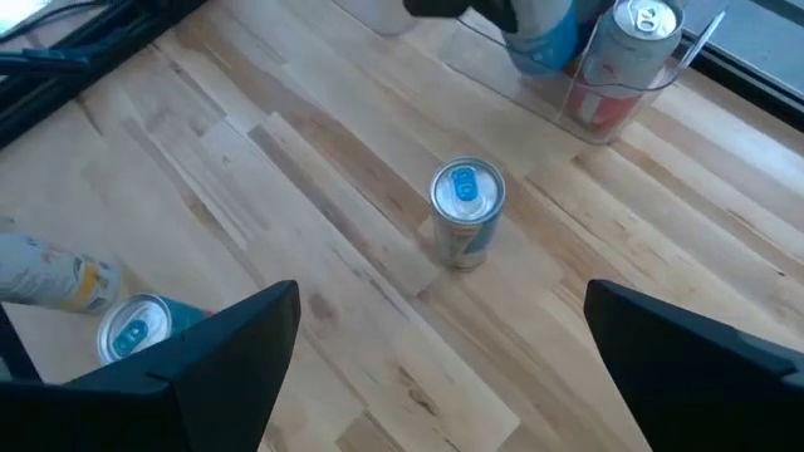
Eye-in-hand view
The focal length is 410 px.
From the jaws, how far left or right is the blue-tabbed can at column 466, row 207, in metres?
right 0.028 m

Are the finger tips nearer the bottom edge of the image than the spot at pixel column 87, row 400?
no

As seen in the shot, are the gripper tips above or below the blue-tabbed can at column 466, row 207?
below

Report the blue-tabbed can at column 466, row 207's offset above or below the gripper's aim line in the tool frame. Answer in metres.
down 0.030 m

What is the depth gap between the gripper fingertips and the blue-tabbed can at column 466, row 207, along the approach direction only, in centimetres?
about 17.1 cm

